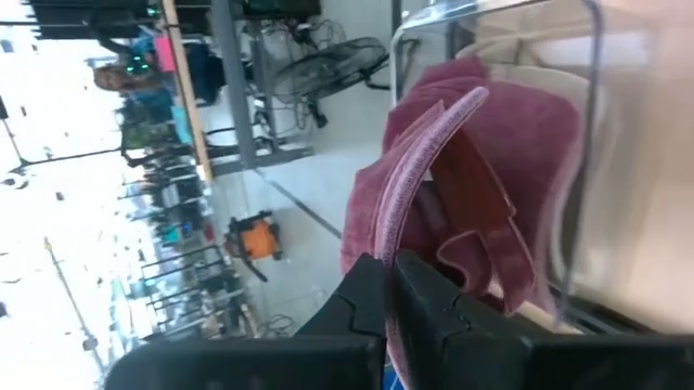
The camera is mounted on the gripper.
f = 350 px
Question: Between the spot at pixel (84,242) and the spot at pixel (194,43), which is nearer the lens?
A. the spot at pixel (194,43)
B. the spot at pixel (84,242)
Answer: A

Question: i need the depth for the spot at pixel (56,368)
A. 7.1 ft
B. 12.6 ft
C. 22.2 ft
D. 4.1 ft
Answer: B

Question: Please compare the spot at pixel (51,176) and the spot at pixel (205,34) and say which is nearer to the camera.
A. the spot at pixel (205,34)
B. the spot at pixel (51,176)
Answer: A

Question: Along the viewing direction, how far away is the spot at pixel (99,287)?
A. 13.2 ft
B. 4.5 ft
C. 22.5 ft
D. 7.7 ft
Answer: A

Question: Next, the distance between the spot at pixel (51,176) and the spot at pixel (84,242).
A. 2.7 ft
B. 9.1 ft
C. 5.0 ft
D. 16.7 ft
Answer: A

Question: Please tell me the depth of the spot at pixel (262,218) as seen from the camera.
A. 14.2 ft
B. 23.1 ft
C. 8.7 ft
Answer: A

